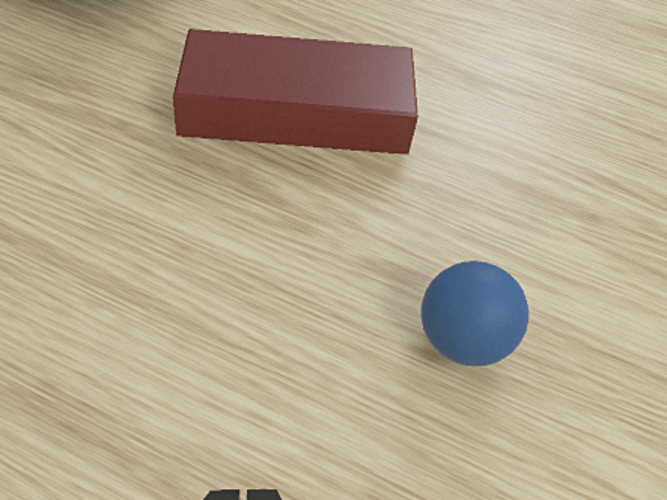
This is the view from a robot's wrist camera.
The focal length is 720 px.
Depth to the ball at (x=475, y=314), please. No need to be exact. About 26 cm.
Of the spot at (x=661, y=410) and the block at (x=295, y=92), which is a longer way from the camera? The block at (x=295, y=92).
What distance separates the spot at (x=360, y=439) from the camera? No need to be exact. About 26 cm.
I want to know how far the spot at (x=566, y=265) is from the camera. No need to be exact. About 32 cm.
